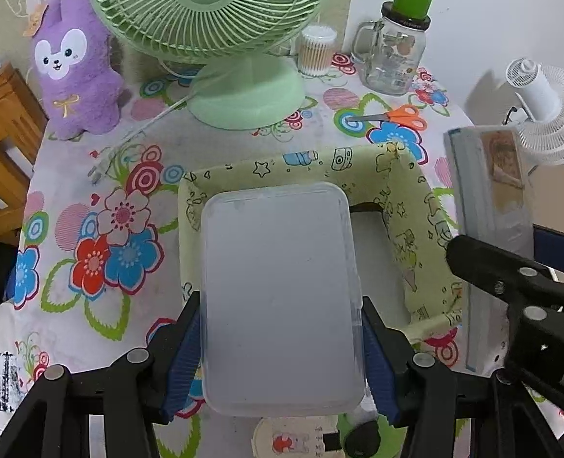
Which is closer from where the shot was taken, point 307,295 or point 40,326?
point 307,295

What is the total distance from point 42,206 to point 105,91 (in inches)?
7.13

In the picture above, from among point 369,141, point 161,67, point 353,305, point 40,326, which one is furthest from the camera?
point 161,67

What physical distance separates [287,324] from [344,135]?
0.33 m

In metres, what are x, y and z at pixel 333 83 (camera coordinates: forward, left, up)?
(0.423, -0.081, 0.227)

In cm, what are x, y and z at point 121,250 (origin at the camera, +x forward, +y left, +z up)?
(29.0, 17.4, -2.4)

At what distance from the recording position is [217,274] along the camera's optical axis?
104mm

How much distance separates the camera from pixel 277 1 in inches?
7.45

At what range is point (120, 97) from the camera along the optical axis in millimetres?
403

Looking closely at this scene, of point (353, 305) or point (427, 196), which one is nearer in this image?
point (353, 305)

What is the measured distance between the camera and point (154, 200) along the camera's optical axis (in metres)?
0.32

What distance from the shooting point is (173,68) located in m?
0.42

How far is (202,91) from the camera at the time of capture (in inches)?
14.74

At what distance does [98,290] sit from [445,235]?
33.2 centimetres

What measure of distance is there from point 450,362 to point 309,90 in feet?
1.33

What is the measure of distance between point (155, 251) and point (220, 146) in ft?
0.50

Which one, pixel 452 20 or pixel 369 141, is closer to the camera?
pixel 369 141

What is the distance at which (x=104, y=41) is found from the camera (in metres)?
0.28

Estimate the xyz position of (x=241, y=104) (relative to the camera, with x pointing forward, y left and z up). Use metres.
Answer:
(0.365, 0.053, 0.163)

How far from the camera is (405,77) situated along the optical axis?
14.82 inches

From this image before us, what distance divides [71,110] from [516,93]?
2.809 feet

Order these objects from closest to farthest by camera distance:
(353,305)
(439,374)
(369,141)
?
1. (439,374)
2. (353,305)
3. (369,141)

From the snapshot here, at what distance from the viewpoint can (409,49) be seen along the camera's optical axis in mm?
337
